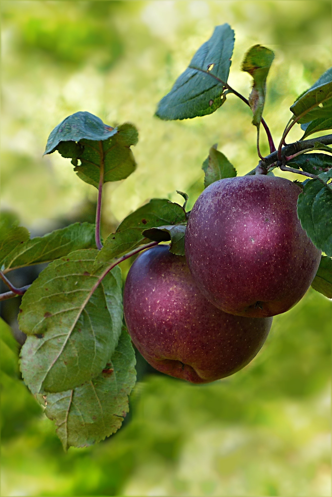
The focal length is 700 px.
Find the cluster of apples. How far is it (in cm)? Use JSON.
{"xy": [221, 279], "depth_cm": 32.2}
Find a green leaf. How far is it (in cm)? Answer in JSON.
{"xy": [69, 322], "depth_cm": 37.3}
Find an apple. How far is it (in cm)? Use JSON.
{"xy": [185, 321], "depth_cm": 36.3}
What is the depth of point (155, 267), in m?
0.373
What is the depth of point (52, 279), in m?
0.376
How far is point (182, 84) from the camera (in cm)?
36.6
